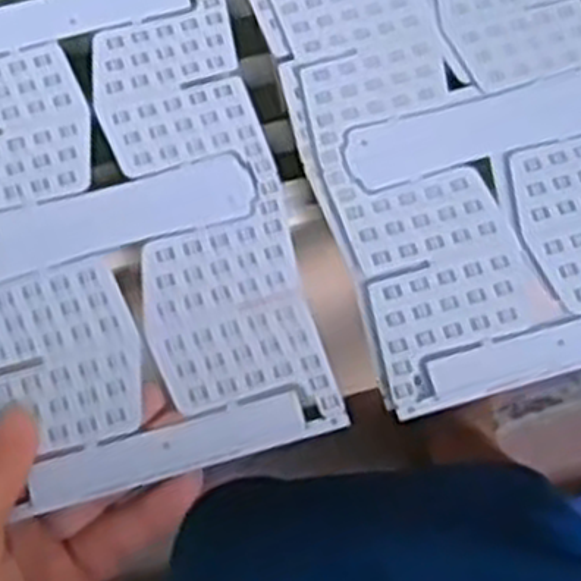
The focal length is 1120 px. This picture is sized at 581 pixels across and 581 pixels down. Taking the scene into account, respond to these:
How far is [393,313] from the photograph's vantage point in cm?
42.0

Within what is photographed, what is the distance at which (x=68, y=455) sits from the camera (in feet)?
1.354

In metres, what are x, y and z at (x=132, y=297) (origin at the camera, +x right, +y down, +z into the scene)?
(-0.060, 0.002, 0.430)

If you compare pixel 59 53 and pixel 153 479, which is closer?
pixel 153 479

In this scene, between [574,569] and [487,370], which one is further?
[574,569]

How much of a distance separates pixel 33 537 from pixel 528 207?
8.65 inches

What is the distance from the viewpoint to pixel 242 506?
0.848 meters

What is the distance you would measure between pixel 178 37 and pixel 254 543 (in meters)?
0.464

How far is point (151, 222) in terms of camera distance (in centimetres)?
44.0

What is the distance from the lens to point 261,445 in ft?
1.355

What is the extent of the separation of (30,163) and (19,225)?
0.026 m

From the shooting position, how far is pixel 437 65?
0.454 metres

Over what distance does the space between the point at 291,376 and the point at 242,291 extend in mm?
38

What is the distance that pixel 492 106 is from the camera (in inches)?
17.64

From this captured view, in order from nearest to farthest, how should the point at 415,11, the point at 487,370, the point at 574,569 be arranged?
the point at 487,370 → the point at 415,11 → the point at 574,569

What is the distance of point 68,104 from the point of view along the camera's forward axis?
1.498 feet

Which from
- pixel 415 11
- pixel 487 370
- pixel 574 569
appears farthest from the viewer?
pixel 574 569

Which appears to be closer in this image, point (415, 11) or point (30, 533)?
point (30, 533)

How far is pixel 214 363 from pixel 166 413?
25 mm

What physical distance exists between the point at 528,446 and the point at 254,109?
3.306 ft

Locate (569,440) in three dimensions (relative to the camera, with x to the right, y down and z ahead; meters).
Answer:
(0.338, 0.180, 1.371)

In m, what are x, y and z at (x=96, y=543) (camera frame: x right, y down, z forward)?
(-0.069, 0.089, 0.415)

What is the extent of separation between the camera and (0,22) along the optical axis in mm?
470
